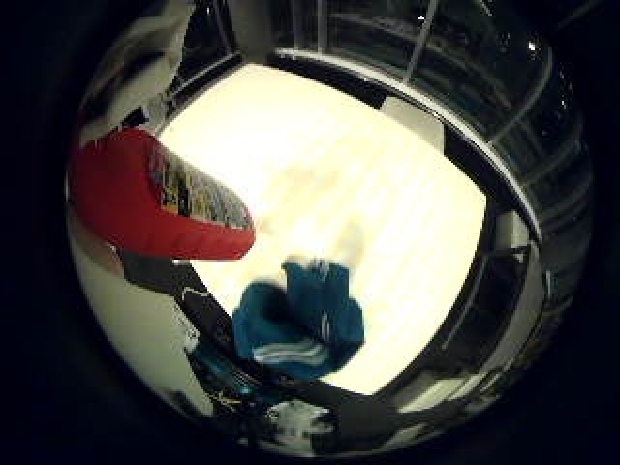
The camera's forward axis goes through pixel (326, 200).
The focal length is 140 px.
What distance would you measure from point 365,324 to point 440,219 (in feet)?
1.33

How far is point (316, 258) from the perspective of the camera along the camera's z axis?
0.37 m

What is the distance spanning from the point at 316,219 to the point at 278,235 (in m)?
0.12

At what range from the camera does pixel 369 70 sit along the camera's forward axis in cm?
139.3

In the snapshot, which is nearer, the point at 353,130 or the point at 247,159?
the point at 247,159

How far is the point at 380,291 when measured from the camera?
0.34 m

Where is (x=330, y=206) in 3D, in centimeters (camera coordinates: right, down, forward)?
(0.4, 3.4, 42.5)

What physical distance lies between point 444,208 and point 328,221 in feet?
1.37

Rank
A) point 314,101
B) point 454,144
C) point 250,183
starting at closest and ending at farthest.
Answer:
point 250,183 < point 314,101 < point 454,144

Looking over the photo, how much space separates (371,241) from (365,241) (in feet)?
0.06

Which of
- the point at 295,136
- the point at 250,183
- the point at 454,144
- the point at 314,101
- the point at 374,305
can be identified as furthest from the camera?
the point at 454,144

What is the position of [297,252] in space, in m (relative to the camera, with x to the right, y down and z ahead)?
(-0.086, 0.157, 0.373)

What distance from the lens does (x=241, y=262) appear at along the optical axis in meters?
0.35

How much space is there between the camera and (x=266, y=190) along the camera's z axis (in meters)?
0.43

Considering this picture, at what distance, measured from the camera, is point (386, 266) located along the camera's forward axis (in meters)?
0.37

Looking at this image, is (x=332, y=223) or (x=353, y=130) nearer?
(x=332, y=223)

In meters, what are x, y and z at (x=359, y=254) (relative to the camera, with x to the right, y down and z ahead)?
(0.083, 0.165, 0.378)

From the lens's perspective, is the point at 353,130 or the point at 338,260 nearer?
the point at 338,260

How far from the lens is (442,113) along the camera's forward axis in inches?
46.53

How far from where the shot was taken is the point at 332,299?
0.948ft

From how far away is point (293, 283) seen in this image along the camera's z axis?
30.0 centimetres

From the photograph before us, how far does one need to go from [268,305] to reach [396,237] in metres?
0.38

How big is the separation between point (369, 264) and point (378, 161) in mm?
334
